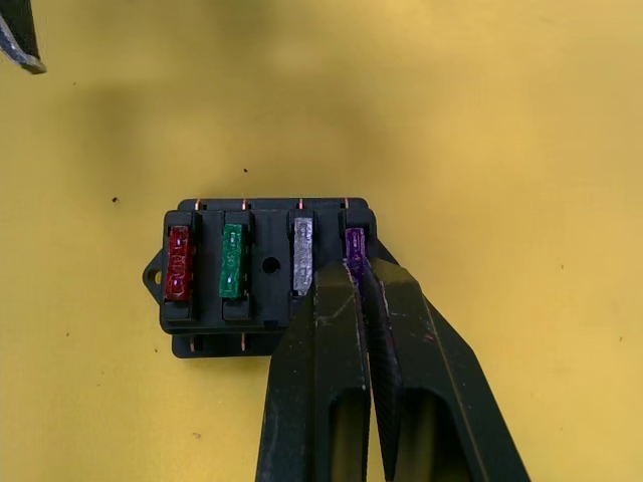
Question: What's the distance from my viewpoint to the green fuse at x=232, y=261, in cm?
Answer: 11.6 centimeters

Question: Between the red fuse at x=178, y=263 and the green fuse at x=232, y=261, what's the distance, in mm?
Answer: 17 millimeters

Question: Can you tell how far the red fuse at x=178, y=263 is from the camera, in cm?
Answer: 11.7 centimeters

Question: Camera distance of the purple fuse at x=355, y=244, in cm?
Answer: 11.6 centimeters

